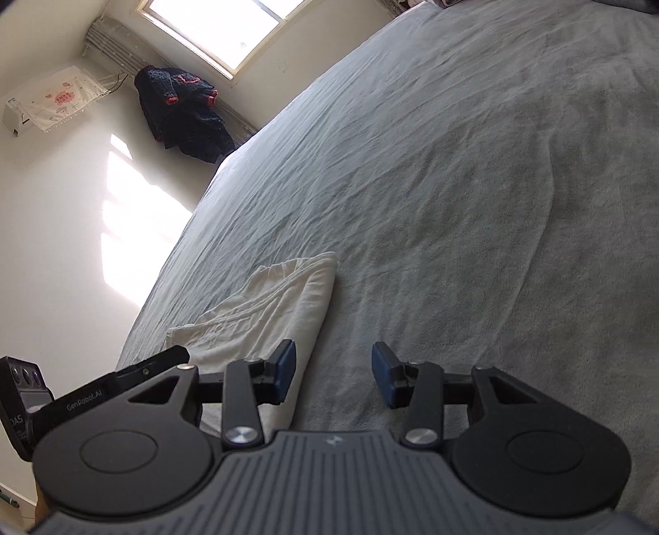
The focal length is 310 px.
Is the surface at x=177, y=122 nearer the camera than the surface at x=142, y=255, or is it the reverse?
the surface at x=142, y=255
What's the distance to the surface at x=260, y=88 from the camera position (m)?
around 2.31 m
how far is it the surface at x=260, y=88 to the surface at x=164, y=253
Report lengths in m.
around 1.63 m
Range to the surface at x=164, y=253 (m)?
around 1.94 m
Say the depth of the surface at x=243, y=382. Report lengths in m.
around 0.08 m
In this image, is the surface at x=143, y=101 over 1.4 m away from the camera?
yes
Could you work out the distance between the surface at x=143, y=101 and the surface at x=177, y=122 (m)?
around 0.47 m
